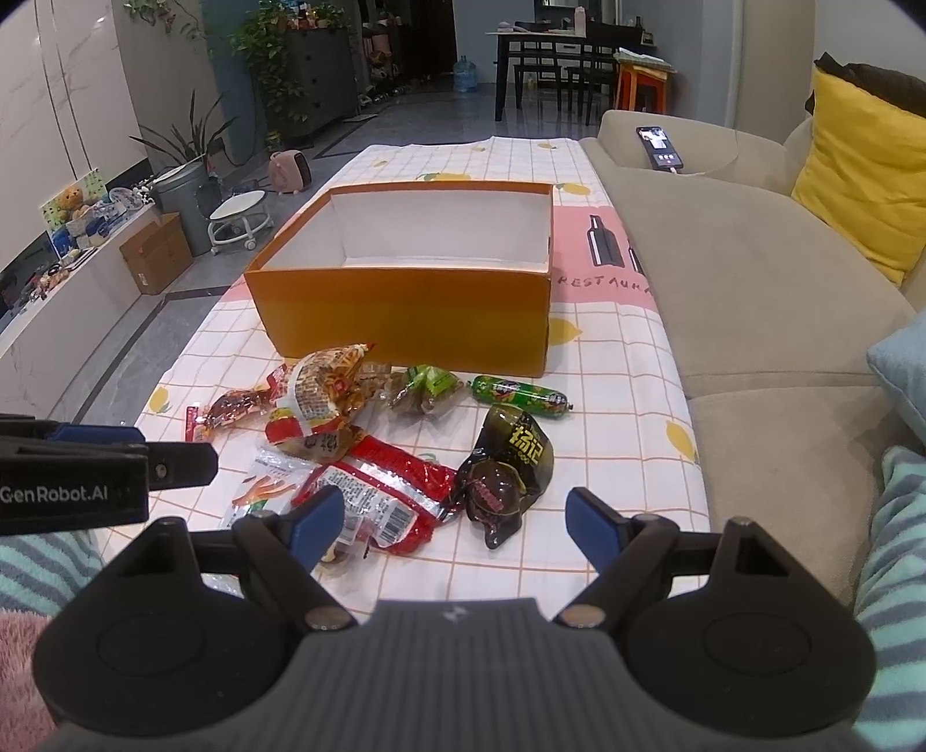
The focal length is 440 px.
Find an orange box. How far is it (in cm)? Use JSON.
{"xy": [432, 272], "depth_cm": 34.2}
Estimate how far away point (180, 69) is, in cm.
153.3
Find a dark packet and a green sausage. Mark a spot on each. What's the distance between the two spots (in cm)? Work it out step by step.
Dark packet: at (506, 474), depth ≈ 30.8 cm
Green sausage: at (538, 400), depth ≈ 36.3 cm
Gap across the image ≈ 6.1 cm
Depth gap = 36.3 − 30.8 = 5.5 cm
Total distance = √(gap across the image² + depth gap²) = √(6.1² + 5.5²) = 8.2 cm
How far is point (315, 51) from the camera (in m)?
2.43
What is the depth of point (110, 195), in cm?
132.5
